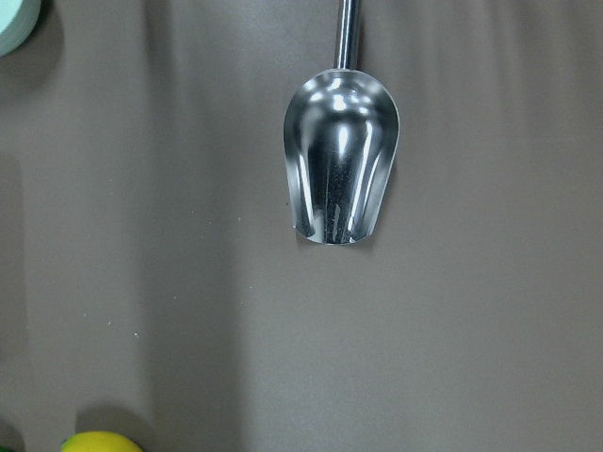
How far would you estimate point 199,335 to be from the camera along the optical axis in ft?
1.295

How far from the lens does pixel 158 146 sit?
0.400m

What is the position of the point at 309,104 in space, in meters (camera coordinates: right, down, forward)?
(0.006, -0.099, 0.362)

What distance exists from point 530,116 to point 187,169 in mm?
315

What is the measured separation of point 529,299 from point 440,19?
265 mm

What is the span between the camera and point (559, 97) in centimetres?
39.1

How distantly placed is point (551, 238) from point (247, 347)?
0.949 ft

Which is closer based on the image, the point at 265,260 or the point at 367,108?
the point at 367,108

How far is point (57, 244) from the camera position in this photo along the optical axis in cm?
40.1

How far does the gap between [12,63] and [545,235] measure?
1.689ft

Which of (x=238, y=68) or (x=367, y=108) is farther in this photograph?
(x=238, y=68)

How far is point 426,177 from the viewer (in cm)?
39.2

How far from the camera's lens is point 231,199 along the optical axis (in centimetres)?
39.7

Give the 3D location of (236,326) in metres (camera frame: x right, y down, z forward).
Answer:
(-0.060, 0.092, 0.394)

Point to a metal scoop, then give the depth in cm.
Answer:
[341, 169], 36.9 cm

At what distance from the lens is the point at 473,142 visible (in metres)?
0.392

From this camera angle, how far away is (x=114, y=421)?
395mm
